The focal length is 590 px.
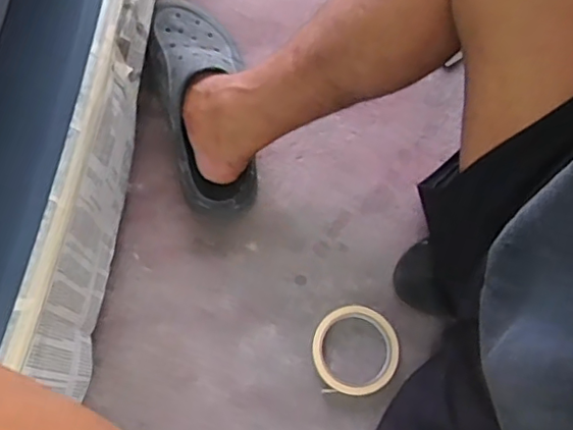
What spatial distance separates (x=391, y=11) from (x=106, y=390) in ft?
1.657

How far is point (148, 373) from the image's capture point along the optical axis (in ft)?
2.231

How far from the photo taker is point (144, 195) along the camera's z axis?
2.442ft

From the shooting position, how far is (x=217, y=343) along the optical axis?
0.686 metres

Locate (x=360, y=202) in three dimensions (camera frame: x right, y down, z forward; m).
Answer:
(0.091, -0.016, 0.734)

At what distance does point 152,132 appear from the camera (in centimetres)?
76.5

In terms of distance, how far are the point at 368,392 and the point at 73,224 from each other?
1.183 ft

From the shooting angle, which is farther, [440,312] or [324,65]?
[440,312]

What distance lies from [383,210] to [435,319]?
0.144m

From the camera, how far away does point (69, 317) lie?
0.579 meters

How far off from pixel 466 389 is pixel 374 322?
6.92 inches

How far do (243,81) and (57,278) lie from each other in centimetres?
28.0

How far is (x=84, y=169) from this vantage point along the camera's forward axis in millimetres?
563

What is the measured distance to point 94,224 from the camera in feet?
1.983

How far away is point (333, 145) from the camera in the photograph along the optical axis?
77.2cm

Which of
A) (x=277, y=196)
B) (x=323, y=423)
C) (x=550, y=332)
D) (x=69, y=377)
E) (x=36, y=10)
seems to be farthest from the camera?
(x=277, y=196)

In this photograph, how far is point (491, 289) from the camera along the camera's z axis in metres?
0.450

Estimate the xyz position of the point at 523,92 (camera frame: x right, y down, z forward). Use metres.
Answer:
(0.206, -0.107, 0.517)

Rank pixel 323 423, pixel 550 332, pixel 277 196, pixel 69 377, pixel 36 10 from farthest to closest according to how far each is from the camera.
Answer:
pixel 277 196
pixel 323 423
pixel 69 377
pixel 36 10
pixel 550 332

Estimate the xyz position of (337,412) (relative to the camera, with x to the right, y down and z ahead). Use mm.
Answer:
(57, 220, 664)

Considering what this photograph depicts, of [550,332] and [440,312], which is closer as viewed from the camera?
[550,332]

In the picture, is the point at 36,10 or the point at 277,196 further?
the point at 277,196

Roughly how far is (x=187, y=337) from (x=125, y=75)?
30.3 cm
